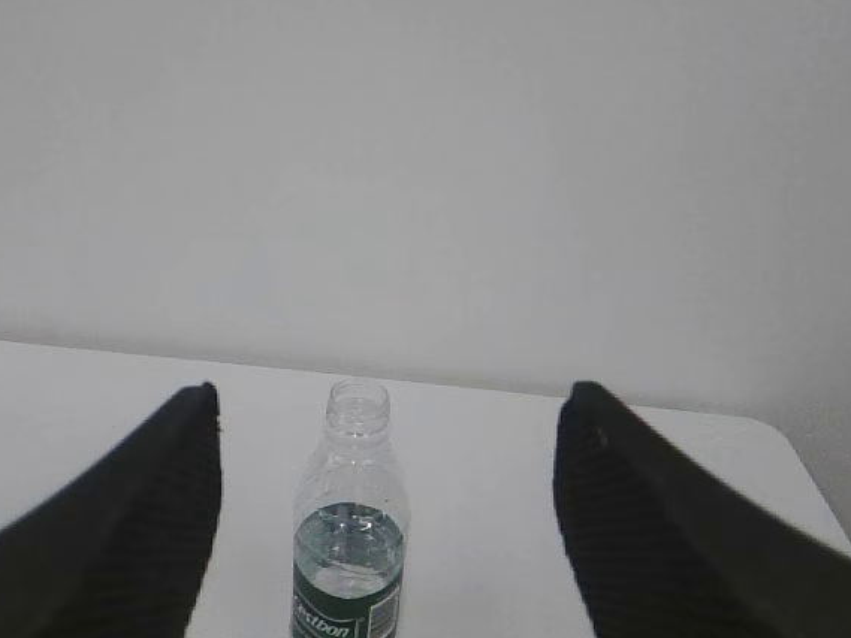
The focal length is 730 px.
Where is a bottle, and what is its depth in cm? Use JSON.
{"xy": [350, 523], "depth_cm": 34.3}
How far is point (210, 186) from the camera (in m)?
0.601
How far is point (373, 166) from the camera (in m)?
0.581
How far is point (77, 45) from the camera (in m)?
0.558
